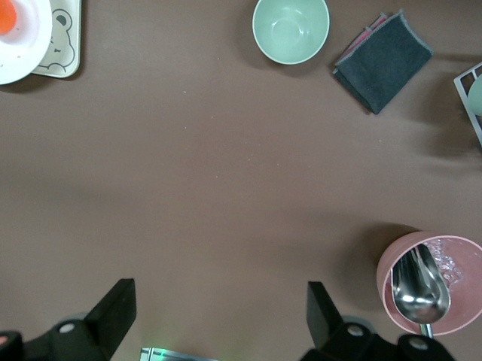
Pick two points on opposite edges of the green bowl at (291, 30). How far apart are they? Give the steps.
True size ≈ 12.5 cm
Edges: (253, 32), (327, 32)
Size in pixels = 327 − 253 = 74 px
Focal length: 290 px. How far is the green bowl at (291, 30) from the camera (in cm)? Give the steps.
Depth = focal length × true size ÷ size in pixels = 290 × 12.5 ÷ 74 = 49.0 cm
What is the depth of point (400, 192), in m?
0.573
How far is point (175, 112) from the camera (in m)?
0.535
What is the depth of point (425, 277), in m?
0.532
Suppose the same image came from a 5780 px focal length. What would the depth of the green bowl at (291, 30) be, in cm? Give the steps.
Depth = focal length × true size ÷ size in pixels = 5780 × 12.5 ÷ 74 = 976.4 cm
